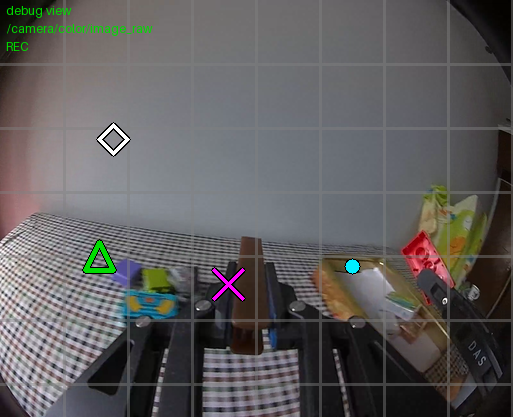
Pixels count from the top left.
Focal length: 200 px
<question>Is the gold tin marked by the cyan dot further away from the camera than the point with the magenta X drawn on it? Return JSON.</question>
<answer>{"estimate": true}</answer>
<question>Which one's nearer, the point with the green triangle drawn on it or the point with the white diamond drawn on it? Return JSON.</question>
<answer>{"estimate": "point with the green triangle drawn on it"}</answer>
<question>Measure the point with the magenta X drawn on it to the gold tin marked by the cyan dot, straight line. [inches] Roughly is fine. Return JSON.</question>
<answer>{"estimate_in": 16}</answer>
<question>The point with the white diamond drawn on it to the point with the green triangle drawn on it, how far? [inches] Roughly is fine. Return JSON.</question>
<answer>{"estimate_in": 10}</answer>
